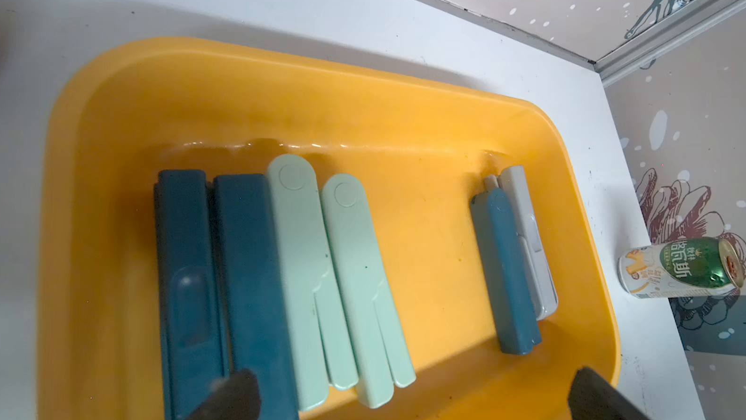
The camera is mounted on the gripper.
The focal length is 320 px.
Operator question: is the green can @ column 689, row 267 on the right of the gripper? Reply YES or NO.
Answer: YES
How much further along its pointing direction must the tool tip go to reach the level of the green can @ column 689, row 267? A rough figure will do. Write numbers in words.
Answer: twenty-four centimetres
